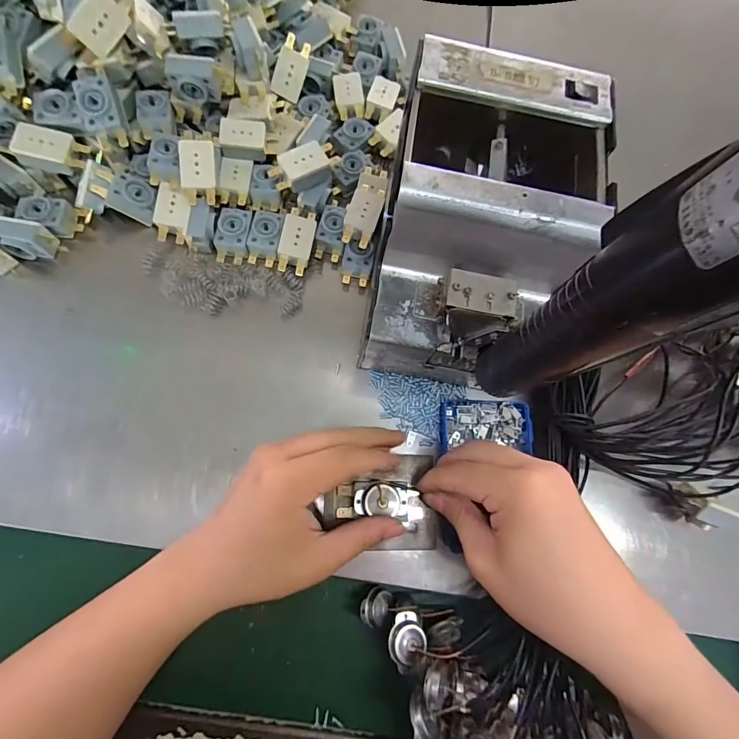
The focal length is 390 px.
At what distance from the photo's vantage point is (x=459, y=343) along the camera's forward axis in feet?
0.849

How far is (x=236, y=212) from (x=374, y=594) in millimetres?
327

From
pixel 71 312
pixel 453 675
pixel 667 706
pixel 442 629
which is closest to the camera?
pixel 667 706

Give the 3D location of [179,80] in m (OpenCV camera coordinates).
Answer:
(-0.155, -0.235, 0.315)

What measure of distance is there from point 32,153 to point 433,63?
0.309m

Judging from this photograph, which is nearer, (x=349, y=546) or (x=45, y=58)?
(x=349, y=546)

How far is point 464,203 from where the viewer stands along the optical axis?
0.207 meters

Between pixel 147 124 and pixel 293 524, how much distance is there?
0.341m

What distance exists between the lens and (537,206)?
20.8cm

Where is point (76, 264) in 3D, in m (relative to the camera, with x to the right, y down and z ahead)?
(-0.253, -0.091, 0.335)

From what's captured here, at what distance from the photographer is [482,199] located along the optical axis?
207 mm

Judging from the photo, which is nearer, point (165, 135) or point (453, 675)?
point (453, 675)

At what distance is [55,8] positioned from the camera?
0.292m

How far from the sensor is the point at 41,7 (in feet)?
0.957

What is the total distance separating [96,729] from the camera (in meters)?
0.228

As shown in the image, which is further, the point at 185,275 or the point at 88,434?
the point at 185,275

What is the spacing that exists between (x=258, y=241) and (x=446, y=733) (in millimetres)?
386

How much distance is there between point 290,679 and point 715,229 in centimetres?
35.2

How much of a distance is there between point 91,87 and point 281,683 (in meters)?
0.469

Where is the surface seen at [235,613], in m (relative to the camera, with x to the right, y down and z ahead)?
(-0.100, 0.182, 0.288)

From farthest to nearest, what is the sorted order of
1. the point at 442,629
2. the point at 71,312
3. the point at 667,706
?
1. the point at 71,312
2. the point at 442,629
3. the point at 667,706

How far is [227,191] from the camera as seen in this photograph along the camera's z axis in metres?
0.336

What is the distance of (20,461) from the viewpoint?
0.936ft
